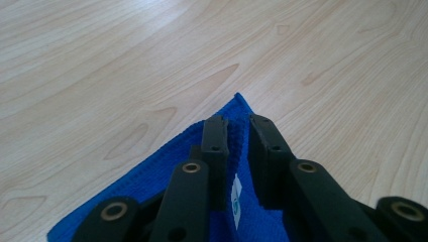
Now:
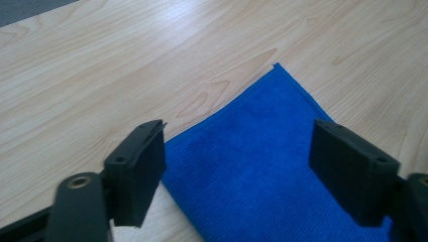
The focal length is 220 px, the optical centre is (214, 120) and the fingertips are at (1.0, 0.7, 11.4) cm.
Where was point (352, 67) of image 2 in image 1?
[325, 87]
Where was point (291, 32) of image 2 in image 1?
[258, 43]
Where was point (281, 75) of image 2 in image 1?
[240, 101]
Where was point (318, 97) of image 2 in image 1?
[283, 127]
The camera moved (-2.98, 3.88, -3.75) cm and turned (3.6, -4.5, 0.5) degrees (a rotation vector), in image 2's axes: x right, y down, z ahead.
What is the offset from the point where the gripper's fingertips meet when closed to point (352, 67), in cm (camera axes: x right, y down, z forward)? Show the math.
Match in image 1: (325, 87)
Lens distortion: small
With the camera's turn undone = (325, 87) rotated by (-3.6, 4.5, -0.5) degrees = (346, 99)
Parallax in y = 99 - 67 = 32 px
Pixels from centre = 99 - 120 = -21 px
Depth = (focal length · move down - pixels from centre · move ahead) / parallax = (220 · 3.88 - (-21) · (-3.75)) / 32 = (853.6 - 78.75) / 32 = 774.85 / 32 = 24.2 cm
Right of the camera ≈ 15.4 cm
Down from the camera ≈ -6.0 cm
From the fingertips = (right, down, depth) - fingertips = (15.4, -6.0, 24.2) - (1.0, 0.7, 11.4) = (14.4, -6.7, 12.8) cm
Between the fingers? no
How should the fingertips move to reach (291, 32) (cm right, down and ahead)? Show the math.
Match in image 1: (258, 43)
Lens distortion: small
With the camera's turn undone = (258, 43) rotated by (-3.6, 4.5, -0.5) degrees = (275, 56)
Parallax in y = 56 - 32 = 24 px
Pixels from centre = 56 - 120 = -64 px
Depth = (focal length · move down - pixels from centre · move ahead) / parallax = (220 · 3.88 - (-64) · (-3.75)) / 24 = (853.6 - 240) / 24 = 613.6 / 24 = 25.6 cm
Right of the camera ≈ 9.0 cm
Down from the camera ≈ -10.4 cm
From the fingertips = (right, down, depth) - fingertips = (9.0, -10.4, 25.6) - (1.0, 0.7, 11.4) = (8.0, -11.1, 14.2) cm
Between the fingers? no
